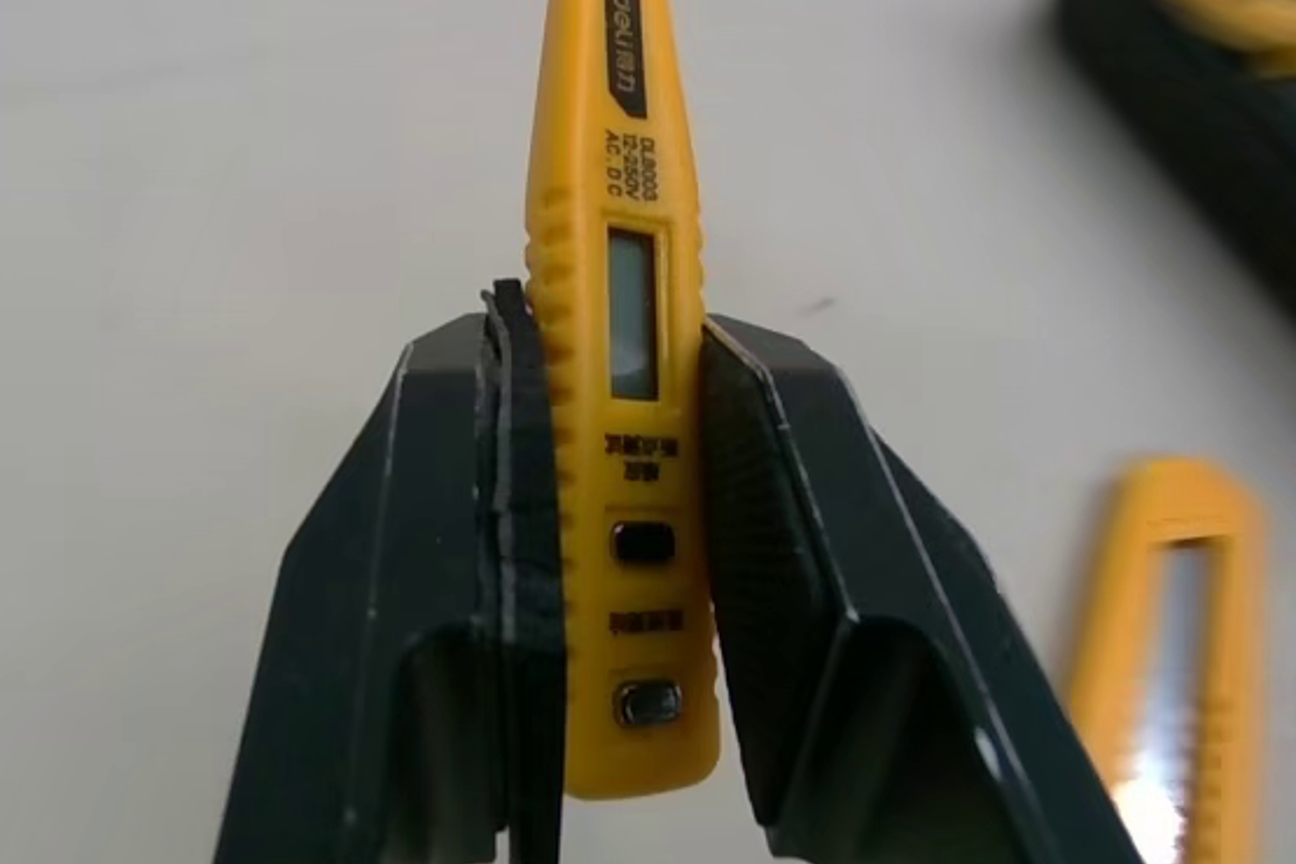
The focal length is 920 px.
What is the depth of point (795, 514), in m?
0.063
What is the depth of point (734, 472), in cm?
7.4
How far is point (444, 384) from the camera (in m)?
0.071
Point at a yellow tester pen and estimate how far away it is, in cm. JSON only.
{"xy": [612, 194], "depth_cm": 8.6}
